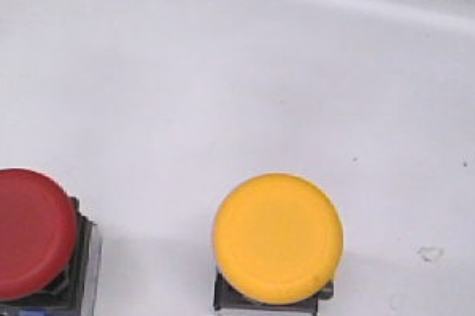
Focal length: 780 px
Would the yellow button at pixel (277, 237) be too wide to fit between fingers spread 7 centimeters apart?
Answer:
Nope
Keeping the yellow button at pixel (277, 237) where it is, which way must the red button at pixel (11, 221) be moved to reach it, right or left?
Answer:
Right
